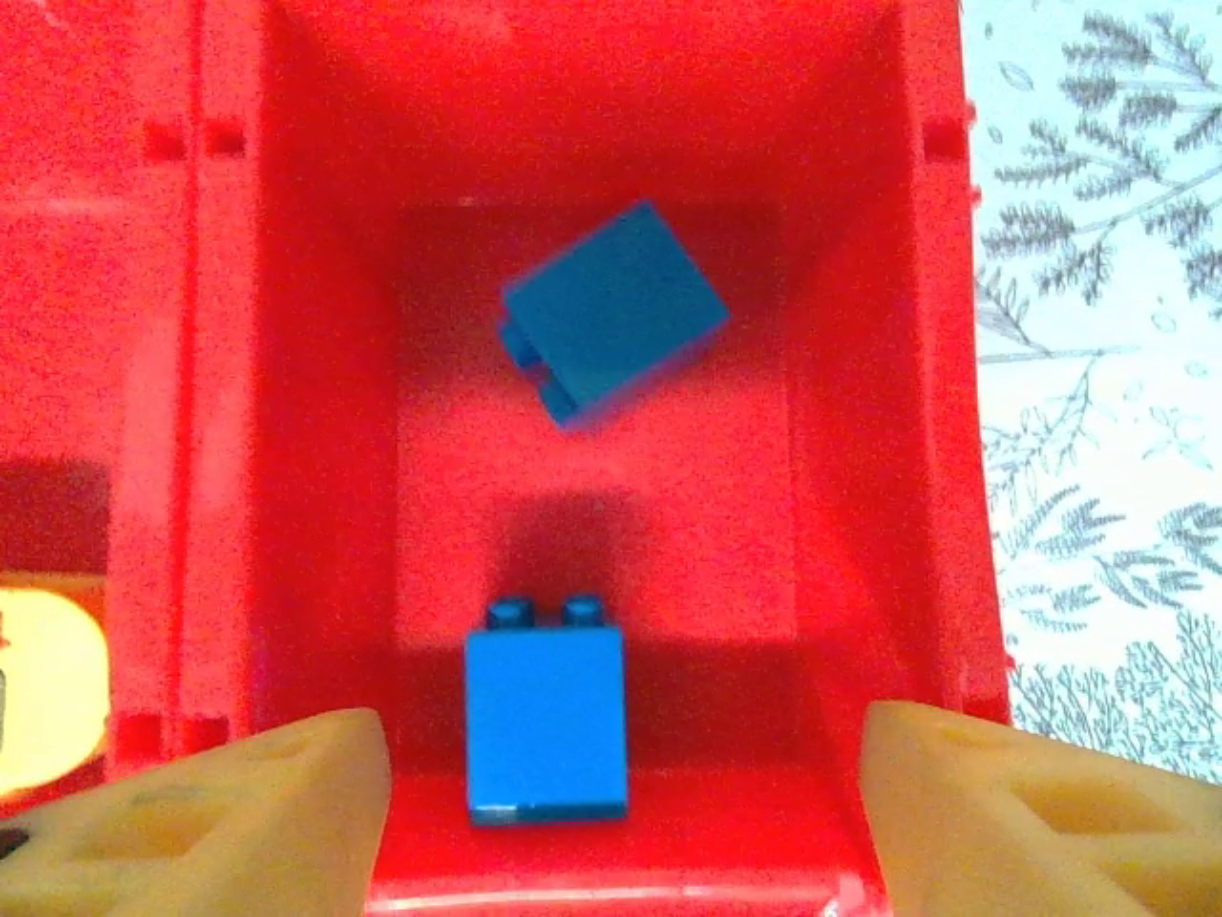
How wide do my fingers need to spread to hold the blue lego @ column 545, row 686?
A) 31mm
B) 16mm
A
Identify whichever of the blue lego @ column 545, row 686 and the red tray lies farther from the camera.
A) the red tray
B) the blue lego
B
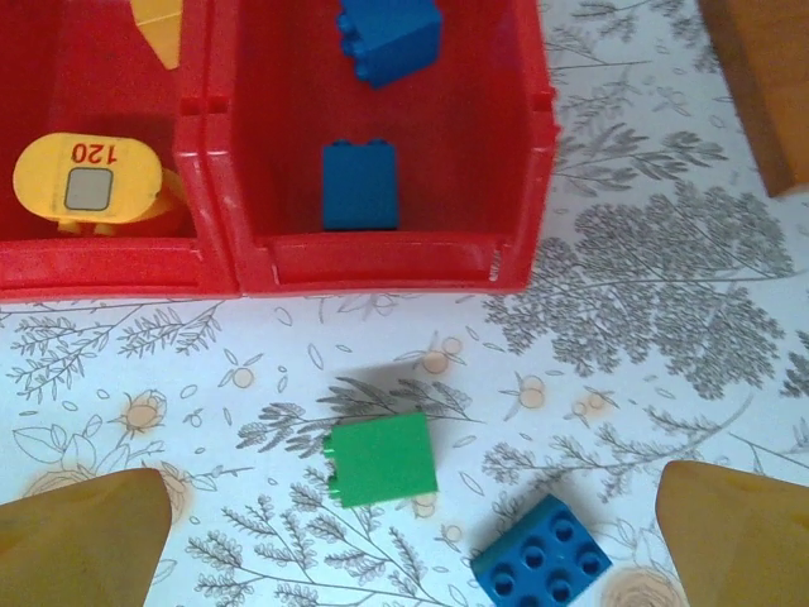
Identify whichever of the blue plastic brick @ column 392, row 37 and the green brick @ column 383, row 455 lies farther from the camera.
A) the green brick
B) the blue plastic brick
B
